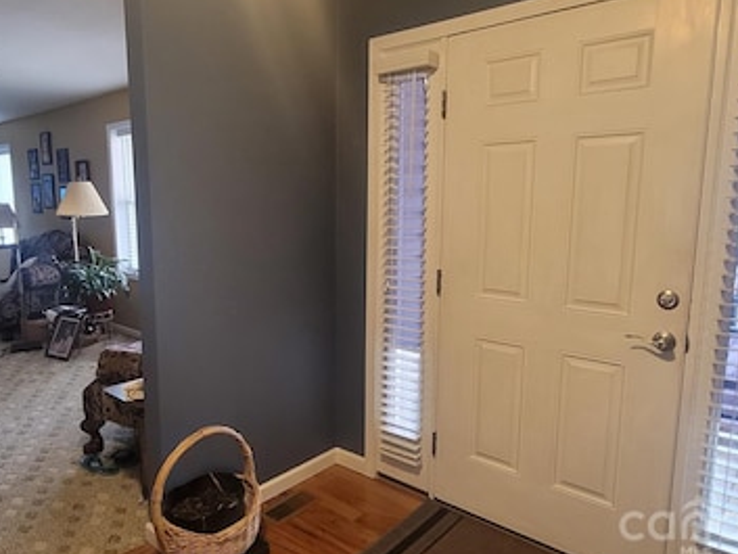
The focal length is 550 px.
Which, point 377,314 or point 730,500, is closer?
point 730,500

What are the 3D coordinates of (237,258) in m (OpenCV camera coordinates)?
(-0.52, -0.07, 2.10)

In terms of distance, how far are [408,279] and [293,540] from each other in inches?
44.6

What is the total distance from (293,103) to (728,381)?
70.2 inches

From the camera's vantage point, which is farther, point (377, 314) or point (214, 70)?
point (377, 314)

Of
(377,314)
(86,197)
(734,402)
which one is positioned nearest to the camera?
(734,402)

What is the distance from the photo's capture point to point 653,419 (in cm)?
183

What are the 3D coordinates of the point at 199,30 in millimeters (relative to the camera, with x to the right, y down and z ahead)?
(-594, -856, 1855)

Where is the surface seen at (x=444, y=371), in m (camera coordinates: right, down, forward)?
(0.30, 0.38, 2.27)

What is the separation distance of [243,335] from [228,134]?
0.78 metres

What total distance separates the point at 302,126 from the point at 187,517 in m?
1.58

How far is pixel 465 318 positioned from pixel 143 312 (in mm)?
1212

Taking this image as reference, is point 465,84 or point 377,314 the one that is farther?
point 377,314

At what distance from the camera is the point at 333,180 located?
2.47 metres

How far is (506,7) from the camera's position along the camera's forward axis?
1923 millimetres

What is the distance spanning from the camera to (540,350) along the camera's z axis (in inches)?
79.1

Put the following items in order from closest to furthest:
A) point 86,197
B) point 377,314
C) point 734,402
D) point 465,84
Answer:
point 734,402
point 465,84
point 377,314
point 86,197

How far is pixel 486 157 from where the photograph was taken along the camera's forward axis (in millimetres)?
2030

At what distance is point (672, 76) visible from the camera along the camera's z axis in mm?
1681

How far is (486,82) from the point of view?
1.99 meters

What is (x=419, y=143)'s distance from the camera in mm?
2230

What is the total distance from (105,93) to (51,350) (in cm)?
244

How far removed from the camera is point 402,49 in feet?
7.14
